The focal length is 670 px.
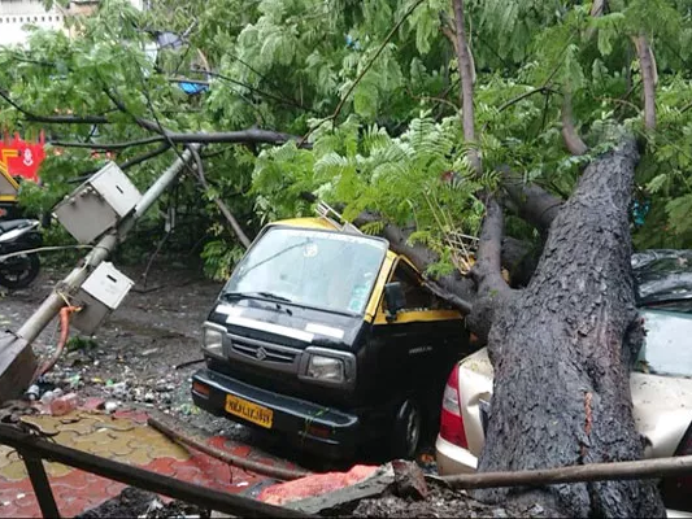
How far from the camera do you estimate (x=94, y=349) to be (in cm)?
764

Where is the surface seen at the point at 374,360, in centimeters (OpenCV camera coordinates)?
(20, 72, 481)

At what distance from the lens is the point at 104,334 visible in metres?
8.28

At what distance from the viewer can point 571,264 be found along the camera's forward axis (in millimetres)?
3806

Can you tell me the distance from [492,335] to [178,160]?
6.15 m

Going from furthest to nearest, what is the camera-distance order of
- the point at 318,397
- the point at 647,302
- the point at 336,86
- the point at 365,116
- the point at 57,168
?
the point at 57,168 → the point at 336,86 → the point at 365,116 → the point at 318,397 → the point at 647,302

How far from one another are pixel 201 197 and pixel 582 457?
29.2 feet

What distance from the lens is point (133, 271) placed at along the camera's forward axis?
11914mm

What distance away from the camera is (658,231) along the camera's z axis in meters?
5.78

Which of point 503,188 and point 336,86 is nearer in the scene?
point 503,188

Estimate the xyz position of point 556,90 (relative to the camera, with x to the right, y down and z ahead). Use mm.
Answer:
(1765, -1422, 5611)

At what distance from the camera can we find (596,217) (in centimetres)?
420

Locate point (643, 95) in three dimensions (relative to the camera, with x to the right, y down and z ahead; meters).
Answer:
(2.65, -1.47, 5.95)

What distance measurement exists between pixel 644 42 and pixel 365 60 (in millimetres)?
2449

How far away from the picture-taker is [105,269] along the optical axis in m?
6.92

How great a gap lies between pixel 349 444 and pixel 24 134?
624cm

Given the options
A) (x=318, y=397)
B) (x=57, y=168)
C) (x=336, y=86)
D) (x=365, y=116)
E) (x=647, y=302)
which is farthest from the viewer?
(x=57, y=168)

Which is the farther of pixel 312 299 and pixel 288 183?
pixel 288 183

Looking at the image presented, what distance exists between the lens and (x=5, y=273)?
10344 millimetres

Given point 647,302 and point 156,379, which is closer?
point 647,302

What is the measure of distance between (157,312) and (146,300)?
718mm

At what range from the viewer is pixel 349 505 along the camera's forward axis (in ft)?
7.09

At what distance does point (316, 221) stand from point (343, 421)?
197cm
